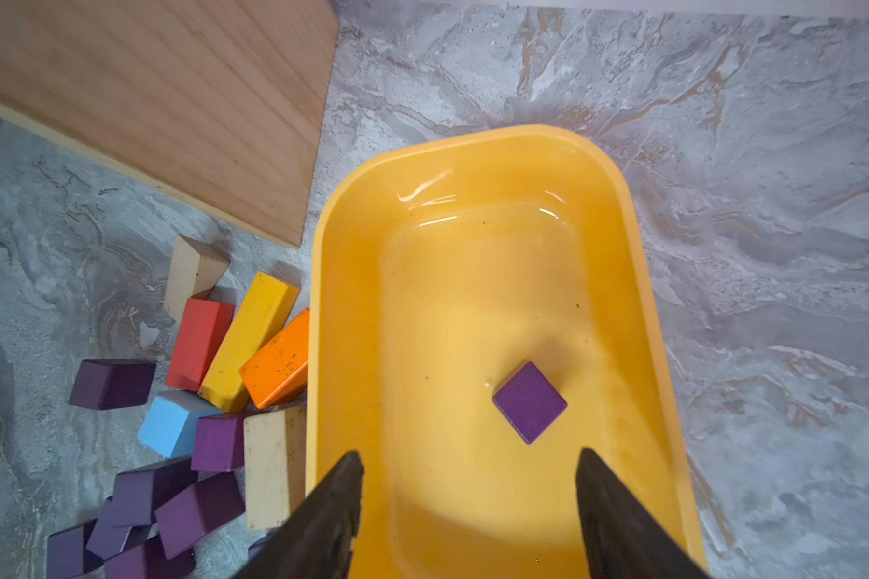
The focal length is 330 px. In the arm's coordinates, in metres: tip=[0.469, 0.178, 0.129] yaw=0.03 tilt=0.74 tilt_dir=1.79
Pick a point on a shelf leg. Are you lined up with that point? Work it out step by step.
Shelf leg: at (175, 100)
Spot straight below the gripper: (493, 420)
Gap right in the picture ≈ -0.148 m
Gap up in the picture ≈ 0.145 m
Picture right, in the arm's axes = (cos(yaw), sin(yaw)) = (cos(0.03), sin(0.03)) = (1.000, 0.030)
Picture up, in the arm's axes = (-sin(yaw), cos(yaw)) = (-0.030, 1.000)
Move = gap right · picture right + gap up · picture up = -0.148 · (1.000, 0.030) + 0.145 · (-0.030, 1.000) = (-0.152, 0.141) m
Goal = tip + move = (0.469, 0.178) + (-0.152, 0.141) = (0.317, 0.319) m
Distance to move = √((-0.152)² + 0.141²) = 0.207 m
Lined up (within 0.02 m)? 0.207 ≥ 0.02, so no
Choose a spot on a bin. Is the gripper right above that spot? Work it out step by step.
Bin: at (351, 310)
Spot straight below the gripper: (493, 420)
Gap right in the picture ≈ -0.079 m
Gap up in the picture ≈ 0.058 m
Picture right, in the arm's axes = (cos(yaw), sin(yaw)) = (cos(0.03), sin(0.03)) = (1.000, 0.030)
Picture up, in the arm's axes = (-sin(yaw), cos(yaw)) = (-0.030, 1.000)
Move = gap right · picture right + gap up · picture up = -0.079 · (1.000, 0.030) + 0.058 · (-0.030, 1.000) = (-0.081, 0.056) m
Goal = tip + move = (0.469, 0.178) + (-0.081, 0.056) = (0.388, 0.234) m
Distance to move = √((-0.081)² + 0.056²) = 0.098 m
Lined up (within 0.02 m)? 0.098 ≥ 0.02, so no
